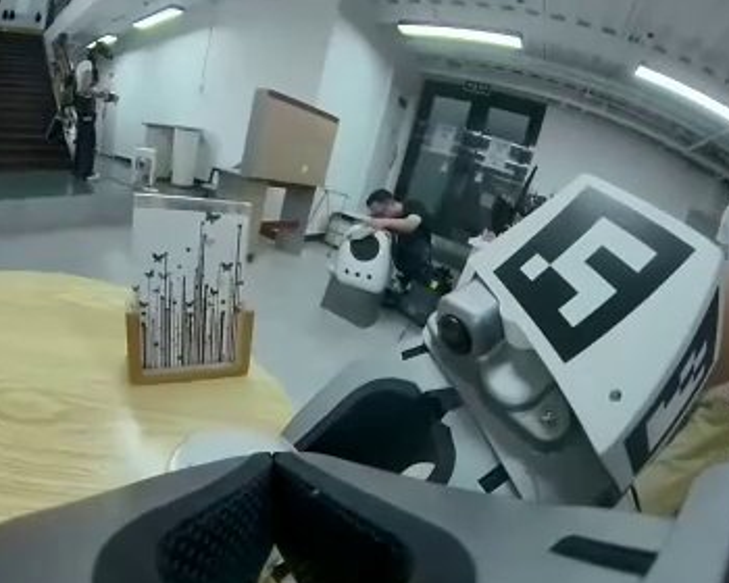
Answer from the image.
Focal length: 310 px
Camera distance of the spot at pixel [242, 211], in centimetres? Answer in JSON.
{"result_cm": 23}
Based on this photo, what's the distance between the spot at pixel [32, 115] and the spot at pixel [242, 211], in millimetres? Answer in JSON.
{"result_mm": 5689}
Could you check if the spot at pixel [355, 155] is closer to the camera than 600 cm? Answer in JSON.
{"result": true}
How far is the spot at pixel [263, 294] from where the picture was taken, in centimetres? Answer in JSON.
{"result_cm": 206}
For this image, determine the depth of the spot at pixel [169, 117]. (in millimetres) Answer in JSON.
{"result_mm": 3643}
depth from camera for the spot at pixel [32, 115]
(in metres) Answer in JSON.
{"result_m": 2.56}
